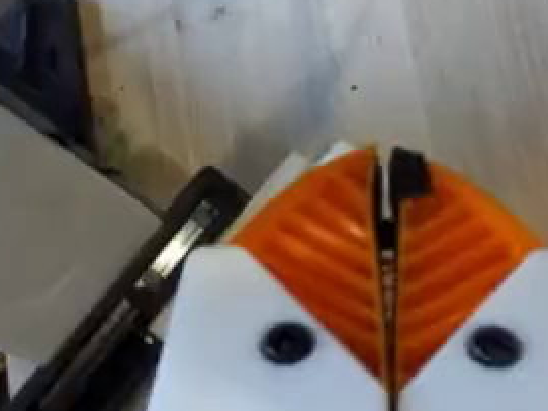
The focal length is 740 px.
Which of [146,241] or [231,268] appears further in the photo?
[146,241]

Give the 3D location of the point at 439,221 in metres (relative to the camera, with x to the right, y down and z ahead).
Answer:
(0.037, 0.004, 0.162)

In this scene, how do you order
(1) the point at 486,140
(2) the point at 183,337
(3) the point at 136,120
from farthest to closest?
(3) the point at 136,120 → (1) the point at 486,140 → (2) the point at 183,337

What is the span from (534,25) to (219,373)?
13.86 inches

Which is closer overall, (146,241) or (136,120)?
(146,241)

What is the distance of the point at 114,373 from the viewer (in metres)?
0.25

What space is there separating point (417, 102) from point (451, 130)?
2.6 centimetres

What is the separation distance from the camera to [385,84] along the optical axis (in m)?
0.43

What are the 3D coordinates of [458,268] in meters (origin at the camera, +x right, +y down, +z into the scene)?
(0.038, 0.013, 0.150)

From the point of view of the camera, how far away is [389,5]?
43.6cm

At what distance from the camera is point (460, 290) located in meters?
0.14

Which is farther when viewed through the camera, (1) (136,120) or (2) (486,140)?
(1) (136,120)

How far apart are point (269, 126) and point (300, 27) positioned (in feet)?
0.21

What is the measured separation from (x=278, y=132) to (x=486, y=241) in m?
0.29

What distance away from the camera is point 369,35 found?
43.7 centimetres

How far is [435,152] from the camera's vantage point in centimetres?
41.8

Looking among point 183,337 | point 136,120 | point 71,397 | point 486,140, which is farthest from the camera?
point 136,120

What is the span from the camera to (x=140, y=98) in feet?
1.53

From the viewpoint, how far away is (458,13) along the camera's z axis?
426 mm

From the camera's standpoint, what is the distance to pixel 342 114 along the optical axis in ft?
1.42

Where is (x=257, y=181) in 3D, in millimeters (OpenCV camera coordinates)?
(-9, -15, 442)

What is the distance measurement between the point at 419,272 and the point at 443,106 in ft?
0.94

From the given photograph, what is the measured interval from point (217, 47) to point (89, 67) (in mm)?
82
